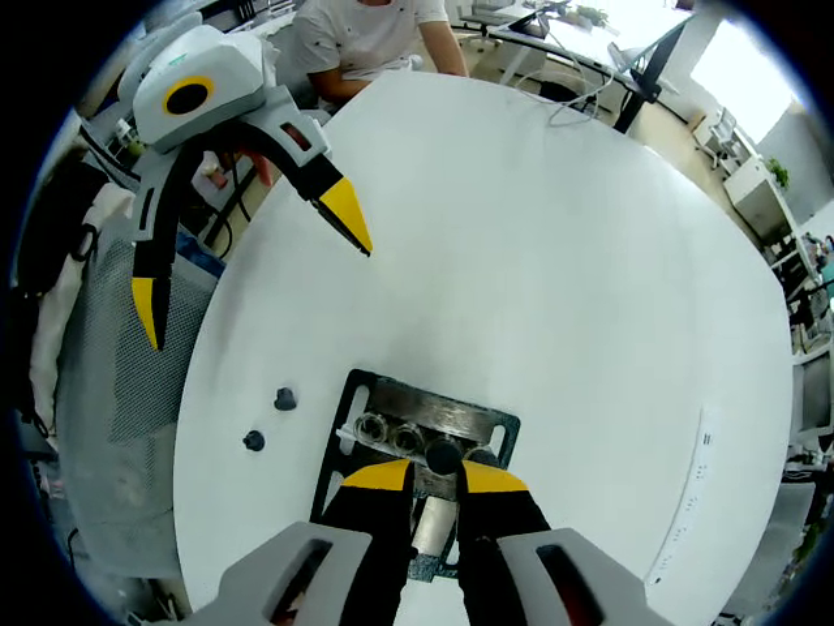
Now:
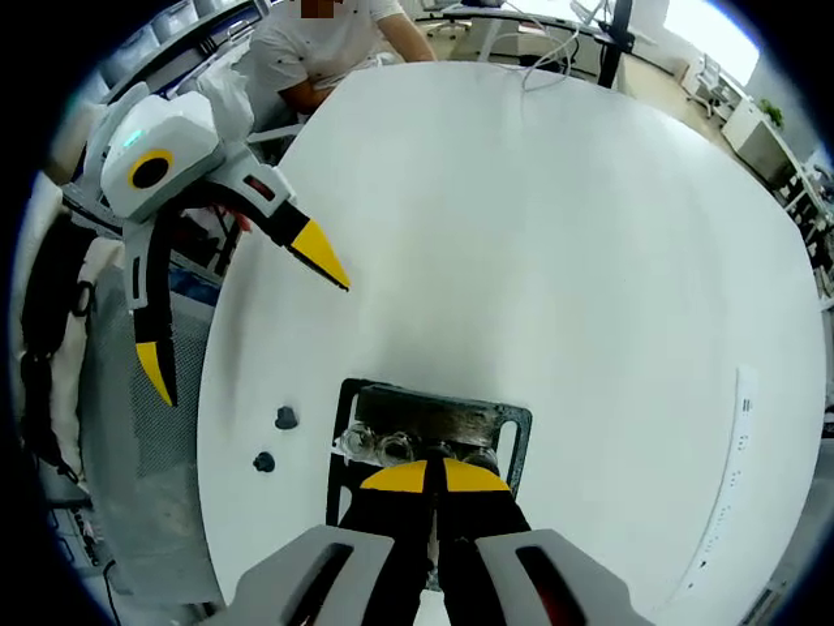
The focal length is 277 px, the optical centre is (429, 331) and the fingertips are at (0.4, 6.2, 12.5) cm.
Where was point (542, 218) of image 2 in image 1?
[548, 246]
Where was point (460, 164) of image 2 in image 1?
[482, 182]
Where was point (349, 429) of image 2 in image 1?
[358, 416]
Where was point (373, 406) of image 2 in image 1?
[387, 398]
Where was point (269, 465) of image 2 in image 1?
[259, 444]
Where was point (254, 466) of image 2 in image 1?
[244, 443]
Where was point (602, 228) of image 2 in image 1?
[599, 264]
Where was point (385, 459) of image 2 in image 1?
[395, 447]
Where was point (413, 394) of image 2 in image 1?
[418, 390]
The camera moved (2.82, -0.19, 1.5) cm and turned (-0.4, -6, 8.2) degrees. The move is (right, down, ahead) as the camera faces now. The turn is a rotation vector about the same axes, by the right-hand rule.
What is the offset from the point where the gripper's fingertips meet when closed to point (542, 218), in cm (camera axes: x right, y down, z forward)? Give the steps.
Match in image 1: (548, 246)
Lens distortion: large, but it has little effect on this depth
With the camera's turn undone = (548, 246) rotated by (0.4, 6, -8.2) degrees = (570, 220)
Parallax in x = 570 - 542 = 28 px
Pixels from centre = 570 - 429 = 141 px
Depth = (focal length · move right - pixels from centre · move ahead) / parallax = (277 · 2.82 - 141 · 1.5) / 28 = (781.14 - 211.5) / 28 = 569.64 / 28 = 20.3 cm
Right of the camera ≈ 9.4 cm
Down from the camera ≈ -9.4 cm
Offset = (right, down, depth) - fingertips = (9.4, -9.4, 20.3) - (0.4, 6.2, 12.5) = (9.0, -15.6, 7.8) cm
Would the fingertips close on that exact spot? no
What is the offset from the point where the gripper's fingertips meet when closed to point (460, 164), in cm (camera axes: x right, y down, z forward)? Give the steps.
Match in image 1: (482, 182)
Lens distortion: large, but it has little effect on this depth
With the camera's turn undone = (482, 182) rotated by (0.4, 6, -8.2) degrees = (490, 168)
Parallax in x = 490 - 460 = 30 px
Pixels from centre = 490 - 429 = 61 px
Depth = (focal length · move right - pixels from centre · move ahead) / parallax = (277 · 2.82 - 61 · 1.5) / 30 = (781.14 - 91.5) / 30 = 689.64 / 30 = 23.0 cm
Right of the camera ≈ 2.9 cm
Down from the camera ≈ -15.9 cm
Offset = (right, down, depth) - fingertips = (2.9, -15.9, 23.0) - (0.4, 6.2, 12.5) = (2.5, -22.1, 10.5) cm
Would the fingertips close on that exact spot? no
